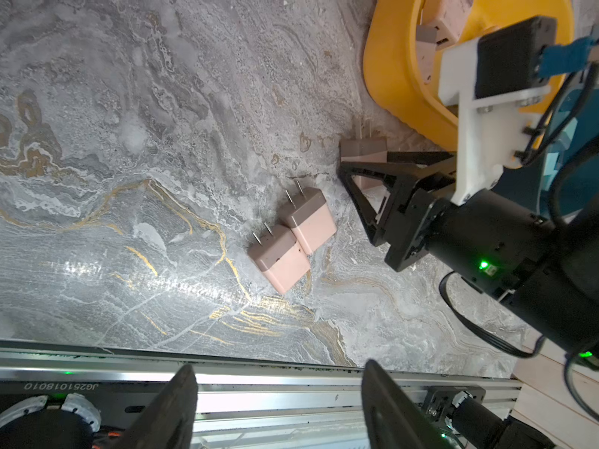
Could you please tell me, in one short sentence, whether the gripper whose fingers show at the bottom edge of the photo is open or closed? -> The gripper is open.
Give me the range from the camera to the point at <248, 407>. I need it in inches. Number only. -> 10.1
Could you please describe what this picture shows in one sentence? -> A black robotic arm works over a gray marbled surface with several pink plug adapters on it, next to a yellow container holding more of them, while two dark gripper fingers show at the bottom edge.
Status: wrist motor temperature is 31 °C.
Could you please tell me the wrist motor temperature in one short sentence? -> The wrist motor temperature is 31 °C.
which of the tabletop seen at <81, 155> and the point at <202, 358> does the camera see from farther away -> point at <202, 358>
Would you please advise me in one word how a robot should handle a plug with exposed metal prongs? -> Carefully
